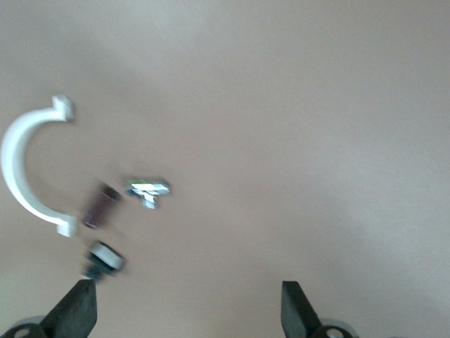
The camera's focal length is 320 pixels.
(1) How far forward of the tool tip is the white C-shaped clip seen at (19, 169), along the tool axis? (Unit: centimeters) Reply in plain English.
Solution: 31.1 cm or so.
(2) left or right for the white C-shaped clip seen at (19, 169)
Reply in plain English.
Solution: The white C-shaped clip seen at (19, 169)? left.
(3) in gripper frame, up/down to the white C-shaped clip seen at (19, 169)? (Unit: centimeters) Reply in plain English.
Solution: Jog 5.1 cm up.
